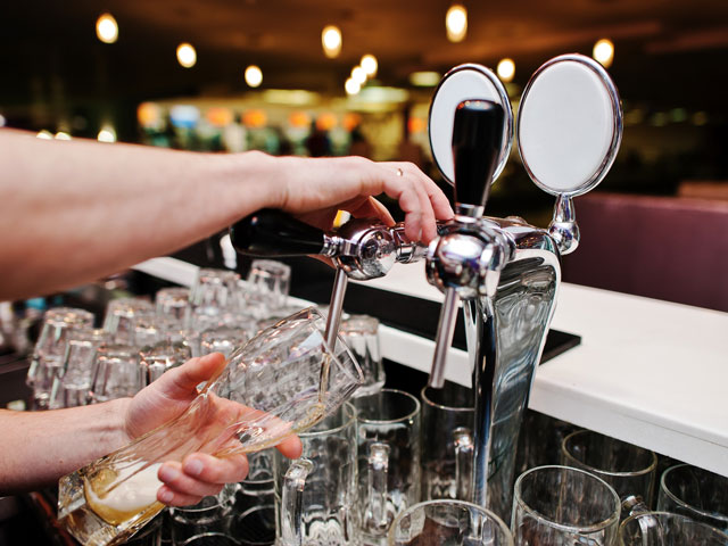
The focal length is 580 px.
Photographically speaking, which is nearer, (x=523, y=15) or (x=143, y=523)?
(x=143, y=523)

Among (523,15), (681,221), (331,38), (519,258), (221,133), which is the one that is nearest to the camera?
(519,258)

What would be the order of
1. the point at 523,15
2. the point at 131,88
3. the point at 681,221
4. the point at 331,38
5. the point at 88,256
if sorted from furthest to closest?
the point at 131,88
the point at 523,15
the point at 331,38
the point at 681,221
the point at 88,256

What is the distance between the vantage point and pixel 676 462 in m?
0.89

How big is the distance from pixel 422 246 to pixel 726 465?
45cm

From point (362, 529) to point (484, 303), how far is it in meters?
0.39

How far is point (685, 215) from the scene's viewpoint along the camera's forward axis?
2279 millimetres

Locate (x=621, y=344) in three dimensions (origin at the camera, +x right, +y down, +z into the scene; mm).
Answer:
(442, 122, 1003)

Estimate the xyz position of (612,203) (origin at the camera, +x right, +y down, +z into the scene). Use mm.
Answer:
(1064, -299, 2504)

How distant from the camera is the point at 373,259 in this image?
1.75ft

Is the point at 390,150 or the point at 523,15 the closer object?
the point at 523,15

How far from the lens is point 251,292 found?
1.29 metres

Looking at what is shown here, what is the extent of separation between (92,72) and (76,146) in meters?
11.9

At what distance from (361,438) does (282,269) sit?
1.89ft

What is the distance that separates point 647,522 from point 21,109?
16.9 metres

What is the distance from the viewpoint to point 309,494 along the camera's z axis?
2.36 ft

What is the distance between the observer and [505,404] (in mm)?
672

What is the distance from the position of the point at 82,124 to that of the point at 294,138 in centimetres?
644

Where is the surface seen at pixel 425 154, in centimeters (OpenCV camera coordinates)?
(136, -261, 1284)

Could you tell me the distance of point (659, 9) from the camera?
21.0 feet

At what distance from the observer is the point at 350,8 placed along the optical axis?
6395 millimetres

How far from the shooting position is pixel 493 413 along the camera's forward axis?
0.65 meters

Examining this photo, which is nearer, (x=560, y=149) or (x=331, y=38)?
(x=560, y=149)
